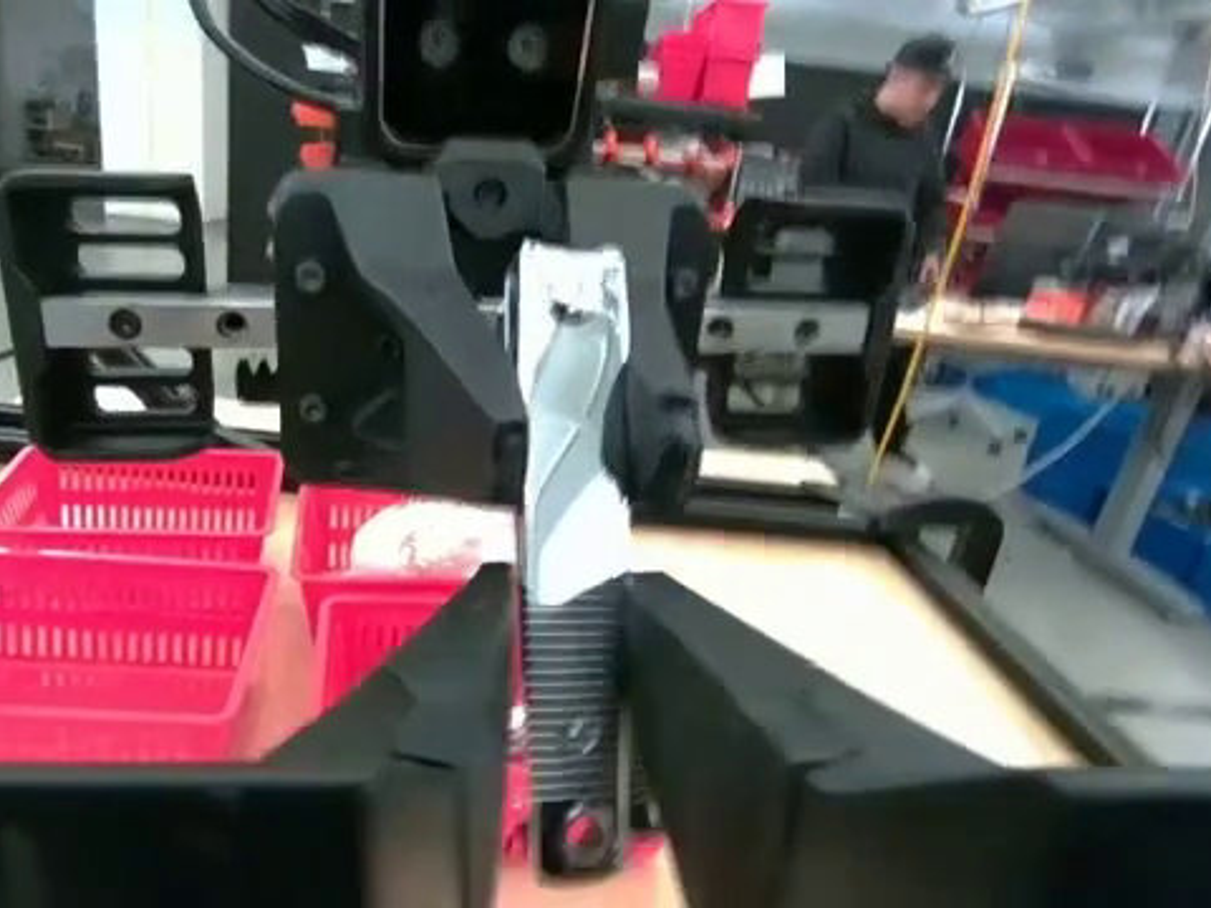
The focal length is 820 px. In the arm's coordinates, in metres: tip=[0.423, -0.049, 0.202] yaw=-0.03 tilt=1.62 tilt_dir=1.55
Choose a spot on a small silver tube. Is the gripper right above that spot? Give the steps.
Small silver tube: pixel (563, 480)
Where the gripper would land: (565, 595)
Error right in the picture ≈ -0.003 m
Error up in the picture ≈ 0.000 m
Picture right, in the arm's axes = (cos(yaw), sin(yaw)) = (cos(-0.03), sin(-0.03)) = (1.000, -0.030)
Picture up, in the arm's axes = (-sin(yaw), cos(yaw)) = (0.030, 1.000)
Move = error right · picture right + error up · picture up = -0.003 · (1.000, -0.030) + 0.000 · (0.030, 1.000) = (-0.003, 0.000) m
New position = tip + move = (0.423, -0.049) + (-0.003, 0.000) = (0.420, -0.049) m
Length of the move = √((-0.003)² + 0.000²) = 0.003 m
Lined up (within 0.02 m)? 0.003 < 0.02, so yes
